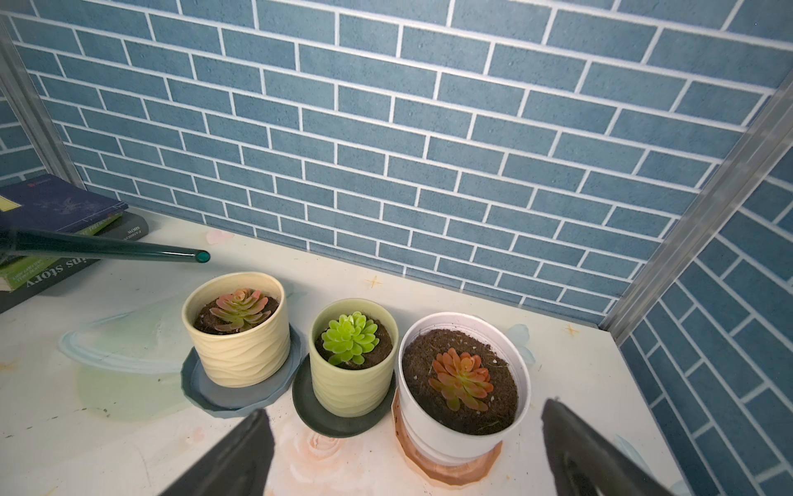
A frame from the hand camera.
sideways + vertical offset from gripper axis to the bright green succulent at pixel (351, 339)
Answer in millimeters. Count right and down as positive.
[-58, 132]
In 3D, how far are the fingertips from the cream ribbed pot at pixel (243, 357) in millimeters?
284
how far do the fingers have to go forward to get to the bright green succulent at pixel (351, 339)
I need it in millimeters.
182
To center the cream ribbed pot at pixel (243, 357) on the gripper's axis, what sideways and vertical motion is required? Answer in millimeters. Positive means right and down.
[-178, 144]
